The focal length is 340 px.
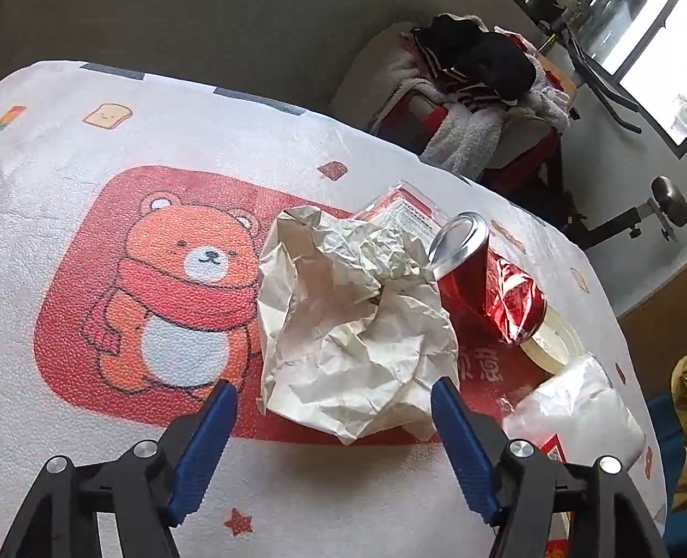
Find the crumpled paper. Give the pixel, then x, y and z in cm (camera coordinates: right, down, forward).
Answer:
(351,323), at (0.4, 2.1, 15.8)

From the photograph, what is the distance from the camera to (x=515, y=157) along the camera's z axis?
0.948 m

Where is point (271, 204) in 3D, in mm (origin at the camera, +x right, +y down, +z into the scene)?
(-53, -55, 238)

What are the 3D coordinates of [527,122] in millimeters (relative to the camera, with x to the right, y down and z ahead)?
(523, -449, 774)

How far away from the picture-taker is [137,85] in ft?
0.868

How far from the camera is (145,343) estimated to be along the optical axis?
143 mm

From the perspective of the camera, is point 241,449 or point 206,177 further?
point 206,177

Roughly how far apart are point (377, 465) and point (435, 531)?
0.184 ft

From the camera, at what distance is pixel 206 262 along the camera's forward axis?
185 millimetres

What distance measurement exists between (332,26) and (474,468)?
3.750 ft

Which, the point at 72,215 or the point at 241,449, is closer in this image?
the point at 241,449

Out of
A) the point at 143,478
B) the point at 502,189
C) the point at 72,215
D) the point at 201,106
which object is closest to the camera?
the point at 143,478

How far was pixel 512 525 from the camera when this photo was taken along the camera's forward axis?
47mm

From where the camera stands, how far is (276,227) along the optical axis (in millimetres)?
155

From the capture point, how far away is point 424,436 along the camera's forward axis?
17.1cm

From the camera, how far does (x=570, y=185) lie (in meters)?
1.256

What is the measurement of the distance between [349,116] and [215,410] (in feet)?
3.649

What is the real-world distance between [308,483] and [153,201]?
0.193 m
